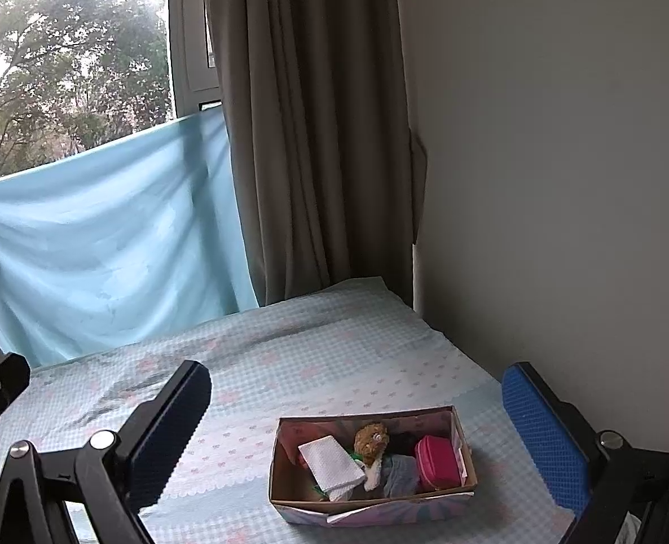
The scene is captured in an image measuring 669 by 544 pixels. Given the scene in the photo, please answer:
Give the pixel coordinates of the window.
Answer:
[71, 68]

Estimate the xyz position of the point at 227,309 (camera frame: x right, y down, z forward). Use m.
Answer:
(-0.411, 0.144, 1.277)

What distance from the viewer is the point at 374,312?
3.268 ft

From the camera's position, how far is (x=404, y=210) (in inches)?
43.11

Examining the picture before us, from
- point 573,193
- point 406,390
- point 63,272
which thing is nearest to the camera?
point 573,193

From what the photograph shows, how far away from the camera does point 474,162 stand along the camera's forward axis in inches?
30.80

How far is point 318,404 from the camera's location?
73.7cm

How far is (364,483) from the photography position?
0.490 meters

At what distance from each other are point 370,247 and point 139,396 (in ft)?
2.883

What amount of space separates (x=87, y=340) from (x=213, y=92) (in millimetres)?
1023

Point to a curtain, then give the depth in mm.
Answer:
(308, 107), 924 mm

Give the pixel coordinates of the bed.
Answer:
(296, 367)

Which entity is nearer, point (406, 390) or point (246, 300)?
point (406, 390)

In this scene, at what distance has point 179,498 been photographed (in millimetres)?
531

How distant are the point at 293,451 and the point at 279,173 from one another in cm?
69.5

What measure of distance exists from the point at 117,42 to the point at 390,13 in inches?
34.95

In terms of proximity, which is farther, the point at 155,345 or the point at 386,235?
the point at 386,235

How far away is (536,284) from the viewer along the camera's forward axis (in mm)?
691

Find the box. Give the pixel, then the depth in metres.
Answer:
(373, 510), 0.429 metres

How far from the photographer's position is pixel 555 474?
0.227 feet

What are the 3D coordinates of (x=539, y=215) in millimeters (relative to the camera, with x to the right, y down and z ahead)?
(433, -119, 635)
